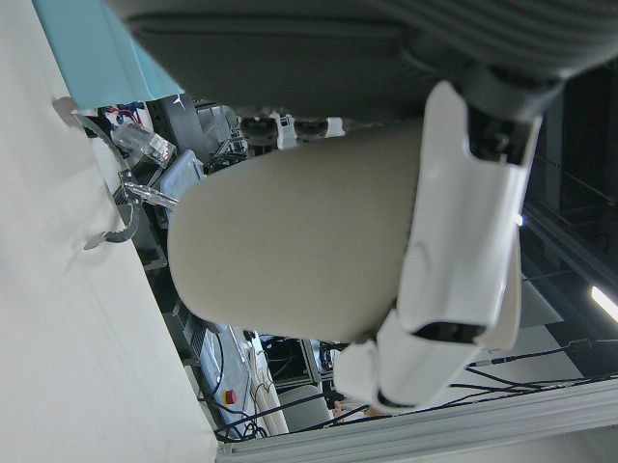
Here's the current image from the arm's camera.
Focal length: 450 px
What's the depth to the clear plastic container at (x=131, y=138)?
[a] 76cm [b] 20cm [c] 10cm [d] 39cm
[a] 76cm
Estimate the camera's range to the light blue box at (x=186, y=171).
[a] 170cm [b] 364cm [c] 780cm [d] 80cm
[d] 80cm
